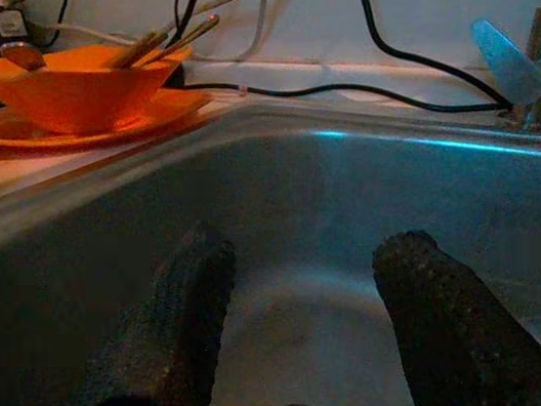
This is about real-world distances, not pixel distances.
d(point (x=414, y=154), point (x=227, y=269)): 10.8 inches
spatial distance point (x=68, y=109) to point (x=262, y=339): 9.8 inches
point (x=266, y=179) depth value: 14.4 inches
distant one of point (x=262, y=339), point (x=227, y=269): point (x=262, y=339)
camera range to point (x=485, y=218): 12.6 inches
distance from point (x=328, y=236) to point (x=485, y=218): 5.3 inches
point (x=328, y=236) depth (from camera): 15.1 inches
